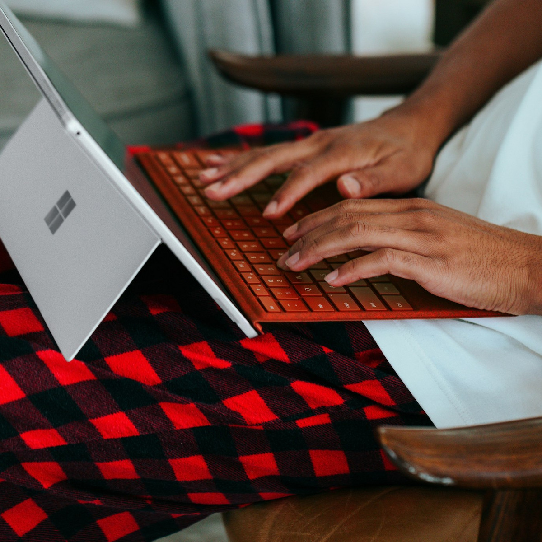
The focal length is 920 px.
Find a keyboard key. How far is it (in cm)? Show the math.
Location: (368, 299)
Edges: (350, 287), (385, 310)
Apparent span = √((385 − 350)² + (310 − 287)²) = 42 px
Actual span ≈ 3.1 cm
Distance from the camera = focal length × actual span ÷ apparent span = 920 × 3.1 ÷ 42 = 67.9 cm
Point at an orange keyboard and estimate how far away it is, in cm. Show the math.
Location: (270, 244)
Edges: (140, 157), (411, 309)
Apparent span = √((411 − 140)² + (309 − 157)²) = 311 px
Actual span ≈ 24.8 cm
Distance from the camera = focal length × actual span ÷ apparent span = 920 × 24.8 ÷ 311 = 73.4 cm
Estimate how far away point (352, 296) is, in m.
0.679
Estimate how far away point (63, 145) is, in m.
0.703
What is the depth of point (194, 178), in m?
0.858
